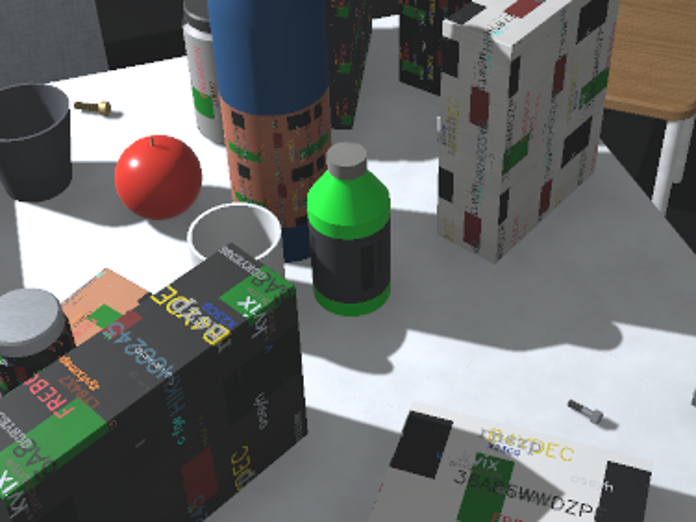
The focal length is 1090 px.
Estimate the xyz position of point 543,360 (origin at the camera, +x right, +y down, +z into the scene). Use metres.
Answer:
(0.149, 0.075, 0.849)

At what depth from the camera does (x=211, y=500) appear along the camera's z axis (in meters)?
0.746

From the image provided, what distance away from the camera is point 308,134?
85.2cm

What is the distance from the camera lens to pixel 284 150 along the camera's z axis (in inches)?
33.57

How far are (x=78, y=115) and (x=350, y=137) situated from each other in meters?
0.284

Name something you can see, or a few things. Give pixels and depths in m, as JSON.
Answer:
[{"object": "cup", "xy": [34, 156], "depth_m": 0.958}, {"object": "bottle", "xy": [350, 234], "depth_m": 0.826}, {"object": "box", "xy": [524, 97], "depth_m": 0.830}]

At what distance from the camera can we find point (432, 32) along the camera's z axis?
1061 mm

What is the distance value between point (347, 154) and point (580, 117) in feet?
0.764

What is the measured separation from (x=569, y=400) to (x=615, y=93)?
122.6cm

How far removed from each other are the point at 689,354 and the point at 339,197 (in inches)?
11.50

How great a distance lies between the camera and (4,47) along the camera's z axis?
2.402 meters

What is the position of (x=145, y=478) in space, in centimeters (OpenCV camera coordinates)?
(-12.5, 13.4, 67.5)

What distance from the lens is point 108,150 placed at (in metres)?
1.058

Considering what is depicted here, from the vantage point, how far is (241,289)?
69.6 cm

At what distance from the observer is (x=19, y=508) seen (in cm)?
59.9
